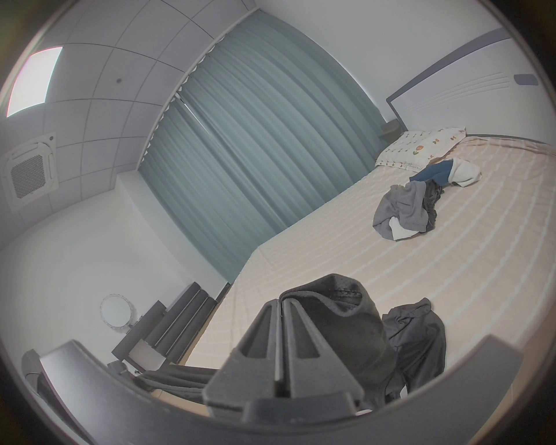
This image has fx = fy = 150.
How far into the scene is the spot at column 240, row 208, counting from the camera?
Roughly 199.2 centimetres from the viewpoint.
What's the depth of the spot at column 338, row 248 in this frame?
The depth is 68.3 centimetres.
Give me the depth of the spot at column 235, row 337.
58.2 centimetres.
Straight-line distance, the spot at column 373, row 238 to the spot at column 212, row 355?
The distance is about 91.9 centimetres.
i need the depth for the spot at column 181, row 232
Looks like 243.7 centimetres.
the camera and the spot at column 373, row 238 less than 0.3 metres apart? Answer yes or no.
no
